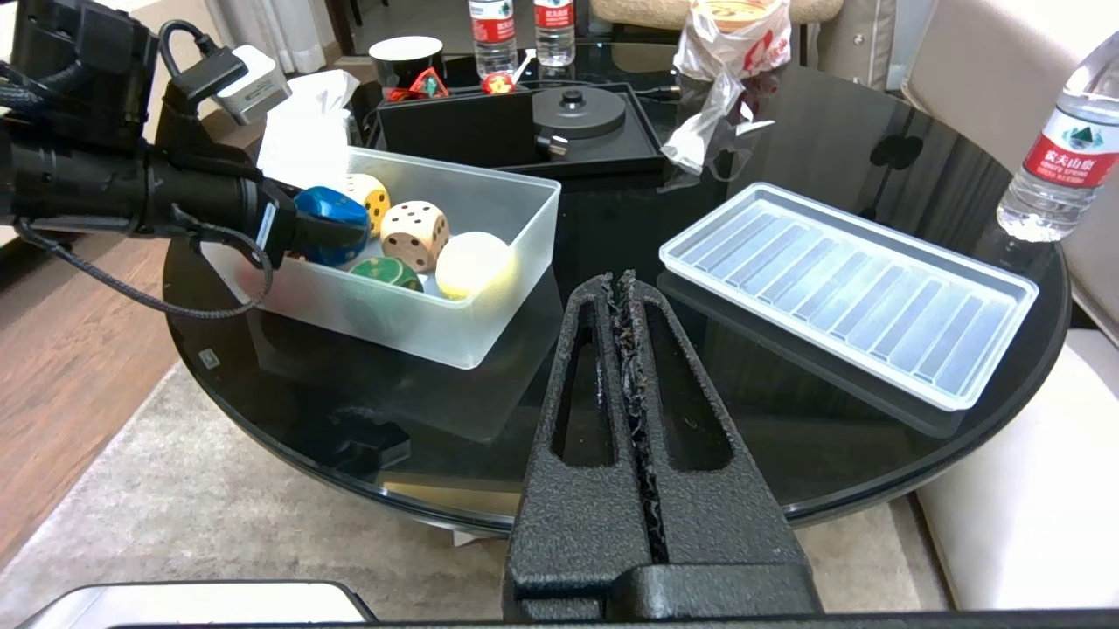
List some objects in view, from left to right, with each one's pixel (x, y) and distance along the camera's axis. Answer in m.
1. crumpled plastic bag: [305, 141], 0.637 m
2. wooden die: [367, 190], 0.532 m
3. black cup: [399, 62], 0.671 m
4. wooden die: [415, 233], 0.485 m
5. pale yellow ball: [469, 263], 0.436 m
6. translucent plastic bin: [521, 210], 0.504 m
7. crumpled plastic bag: [725, 114], 0.719 m
8. clear plastic tray: [934, 323], 0.456 m
9. beige chair: [1030, 518], 0.640 m
10. plastic water bottle: [1074, 153], 0.484 m

